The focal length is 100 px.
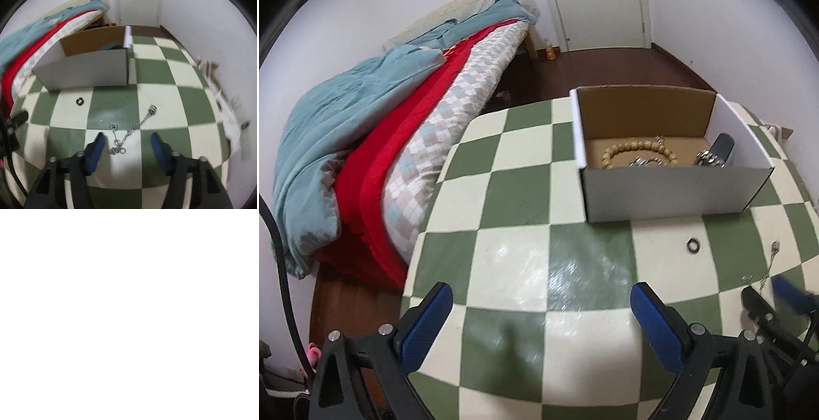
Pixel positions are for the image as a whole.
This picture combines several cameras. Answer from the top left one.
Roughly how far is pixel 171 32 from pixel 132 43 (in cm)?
168.4

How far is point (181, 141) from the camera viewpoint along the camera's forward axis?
0.12m

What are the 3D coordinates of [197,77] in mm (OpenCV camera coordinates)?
(164, -75, 183)

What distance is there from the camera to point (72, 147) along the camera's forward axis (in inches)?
4.62

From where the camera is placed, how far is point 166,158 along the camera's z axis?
0.07 m

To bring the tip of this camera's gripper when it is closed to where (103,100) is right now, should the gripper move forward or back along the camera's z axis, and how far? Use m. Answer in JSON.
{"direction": "forward", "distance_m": 0.024}

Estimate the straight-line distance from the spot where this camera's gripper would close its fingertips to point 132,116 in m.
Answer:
0.03

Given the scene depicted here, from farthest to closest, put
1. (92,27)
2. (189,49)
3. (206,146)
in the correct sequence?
1. (92,27)
2. (189,49)
3. (206,146)

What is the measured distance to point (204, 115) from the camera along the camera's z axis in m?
0.14

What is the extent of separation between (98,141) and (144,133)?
0.207ft

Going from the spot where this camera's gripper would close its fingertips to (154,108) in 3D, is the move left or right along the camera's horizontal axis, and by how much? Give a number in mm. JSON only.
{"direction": "right", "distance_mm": 38}

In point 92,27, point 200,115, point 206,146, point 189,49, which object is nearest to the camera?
point 206,146

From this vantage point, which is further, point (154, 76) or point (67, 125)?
point (154, 76)

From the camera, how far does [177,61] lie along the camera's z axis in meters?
0.21

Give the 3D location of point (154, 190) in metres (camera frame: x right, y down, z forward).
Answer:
(0.035, 0.104, 0.091)

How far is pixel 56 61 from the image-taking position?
0.11 meters

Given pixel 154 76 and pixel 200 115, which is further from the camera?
pixel 154 76

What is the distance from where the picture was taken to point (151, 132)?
0.426ft

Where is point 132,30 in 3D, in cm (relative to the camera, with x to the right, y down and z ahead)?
(8.0, -141.6, 137.0)

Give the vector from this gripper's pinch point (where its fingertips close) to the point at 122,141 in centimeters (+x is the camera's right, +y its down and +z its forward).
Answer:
(-0.8, 0.5, -0.5)

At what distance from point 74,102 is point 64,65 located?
0.07 metres

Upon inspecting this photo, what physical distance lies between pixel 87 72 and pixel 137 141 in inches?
4.88

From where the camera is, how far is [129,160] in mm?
113

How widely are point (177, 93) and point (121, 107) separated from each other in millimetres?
101

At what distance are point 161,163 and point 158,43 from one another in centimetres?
31.4

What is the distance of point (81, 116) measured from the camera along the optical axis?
0.14m
